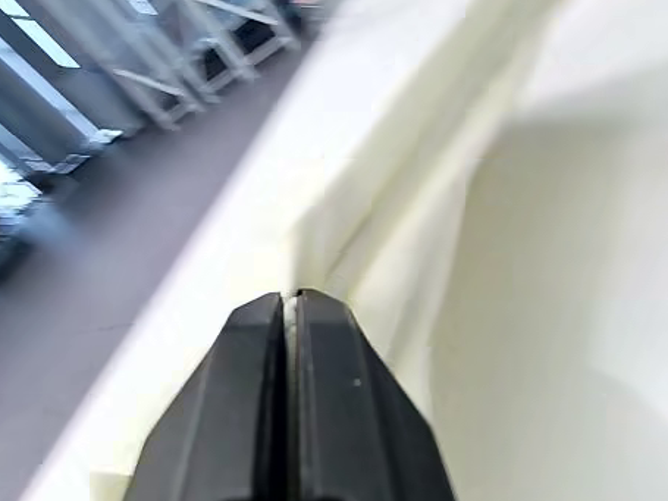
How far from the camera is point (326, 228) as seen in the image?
0.10 metres

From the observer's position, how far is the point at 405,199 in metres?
0.13

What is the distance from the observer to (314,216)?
0.10 m

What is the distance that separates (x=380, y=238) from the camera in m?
0.13

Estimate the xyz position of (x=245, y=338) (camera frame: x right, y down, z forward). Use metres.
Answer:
(-0.014, 0.014, 0.069)

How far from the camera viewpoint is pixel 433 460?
58mm

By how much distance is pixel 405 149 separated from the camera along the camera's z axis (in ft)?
0.42

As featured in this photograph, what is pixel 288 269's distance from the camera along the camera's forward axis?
96 millimetres

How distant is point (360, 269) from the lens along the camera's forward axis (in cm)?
11.9

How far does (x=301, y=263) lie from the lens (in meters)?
0.10
